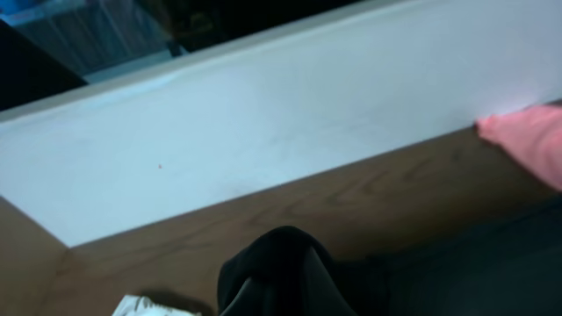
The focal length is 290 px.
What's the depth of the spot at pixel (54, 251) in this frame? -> Around 28.9 in.
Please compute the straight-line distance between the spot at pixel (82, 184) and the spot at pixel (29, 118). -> approx 7.2 in
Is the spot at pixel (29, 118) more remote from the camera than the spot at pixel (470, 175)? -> Nope
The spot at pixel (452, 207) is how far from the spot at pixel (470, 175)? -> roughly 4.3 in
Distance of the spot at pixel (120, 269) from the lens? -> Around 26.9 in.
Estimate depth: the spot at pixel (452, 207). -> 24.1 in or so.
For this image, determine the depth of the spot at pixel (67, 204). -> It's 27.2 in away.
